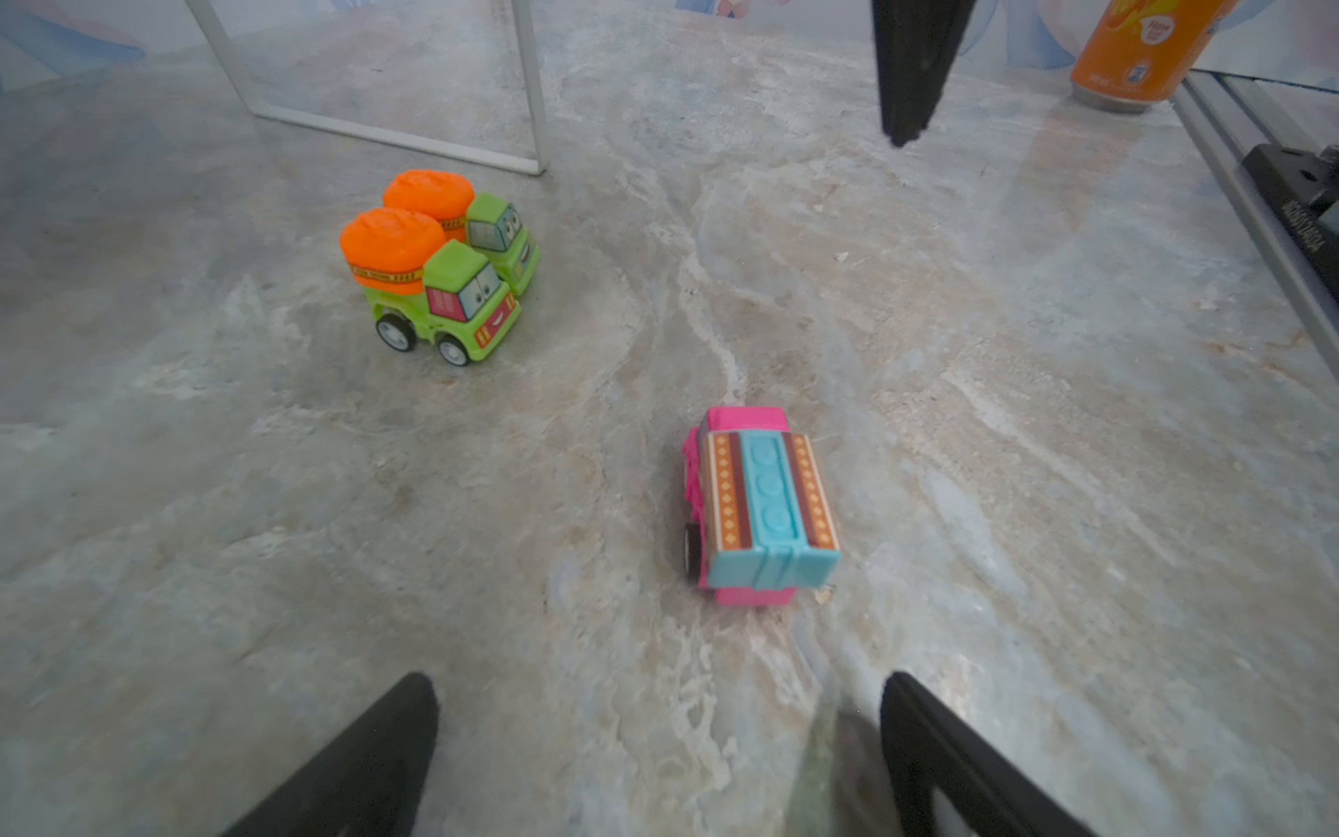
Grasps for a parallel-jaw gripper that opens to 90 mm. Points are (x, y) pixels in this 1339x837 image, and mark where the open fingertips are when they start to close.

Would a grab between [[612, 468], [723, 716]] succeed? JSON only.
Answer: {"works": false, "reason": "slips"}

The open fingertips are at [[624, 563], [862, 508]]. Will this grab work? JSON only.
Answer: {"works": true}

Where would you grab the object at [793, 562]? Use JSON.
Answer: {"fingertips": [[688, 433], [837, 637]]}

